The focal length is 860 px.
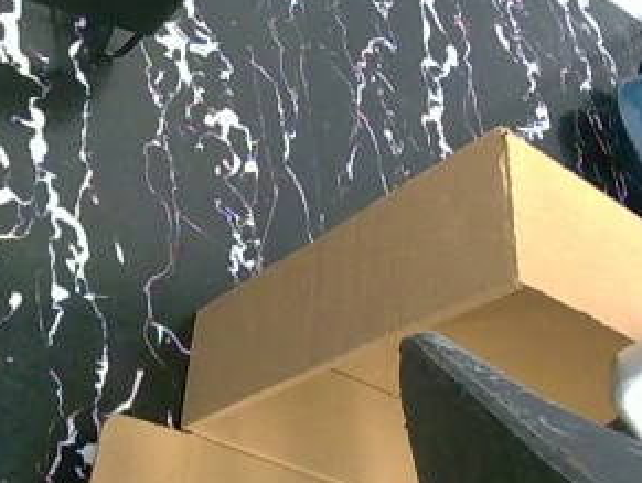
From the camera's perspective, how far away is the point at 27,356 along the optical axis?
1.121 ft

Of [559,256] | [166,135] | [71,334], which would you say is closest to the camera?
[559,256]

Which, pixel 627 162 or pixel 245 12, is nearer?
pixel 245 12

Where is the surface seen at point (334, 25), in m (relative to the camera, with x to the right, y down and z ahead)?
(0.008, -0.145, 0.581)

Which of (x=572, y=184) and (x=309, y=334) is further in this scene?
(x=309, y=334)

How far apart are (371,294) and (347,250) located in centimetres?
2.8

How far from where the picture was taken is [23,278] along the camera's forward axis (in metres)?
0.354

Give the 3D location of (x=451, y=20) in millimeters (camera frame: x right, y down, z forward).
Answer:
(100, -173, 690)

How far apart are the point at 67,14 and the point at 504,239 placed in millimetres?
267

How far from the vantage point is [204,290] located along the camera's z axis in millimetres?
418

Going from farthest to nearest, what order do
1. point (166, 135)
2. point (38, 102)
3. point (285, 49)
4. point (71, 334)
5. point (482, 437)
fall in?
point (285, 49) > point (166, 135) > point (38, 102) > point (71, 334) > point (482, 437)

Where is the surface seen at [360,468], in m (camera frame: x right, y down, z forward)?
(0.019, 0.115, 0.441)

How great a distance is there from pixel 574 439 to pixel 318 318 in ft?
0.750

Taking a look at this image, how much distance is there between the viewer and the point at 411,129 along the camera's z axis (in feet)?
1.943

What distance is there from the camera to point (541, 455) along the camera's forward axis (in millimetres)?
97

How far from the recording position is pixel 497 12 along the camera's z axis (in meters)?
0.748

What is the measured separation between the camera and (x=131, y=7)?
1.300 feet

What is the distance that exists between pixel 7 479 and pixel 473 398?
254 mm

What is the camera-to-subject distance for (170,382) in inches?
15.15

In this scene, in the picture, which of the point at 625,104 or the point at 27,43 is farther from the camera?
the point at 625,104

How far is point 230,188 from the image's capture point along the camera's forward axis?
17.97 inches

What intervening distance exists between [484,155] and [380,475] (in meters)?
0.214

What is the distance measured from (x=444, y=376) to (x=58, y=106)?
12.59 inches
